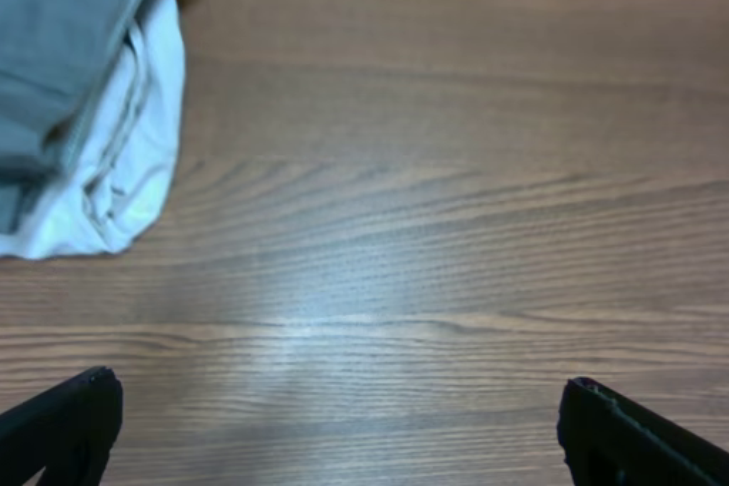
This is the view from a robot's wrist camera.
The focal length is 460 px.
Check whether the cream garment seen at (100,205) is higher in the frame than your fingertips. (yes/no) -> yes
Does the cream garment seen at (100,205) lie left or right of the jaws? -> left
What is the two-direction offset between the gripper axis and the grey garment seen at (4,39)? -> 184mm left, 56mm up
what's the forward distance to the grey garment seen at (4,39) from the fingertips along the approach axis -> roughly 198mm
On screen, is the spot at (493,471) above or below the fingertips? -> below
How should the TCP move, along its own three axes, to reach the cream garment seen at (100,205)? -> 160mm left, 47mm down, 208mm forward
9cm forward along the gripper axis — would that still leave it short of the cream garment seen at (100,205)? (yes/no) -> yes
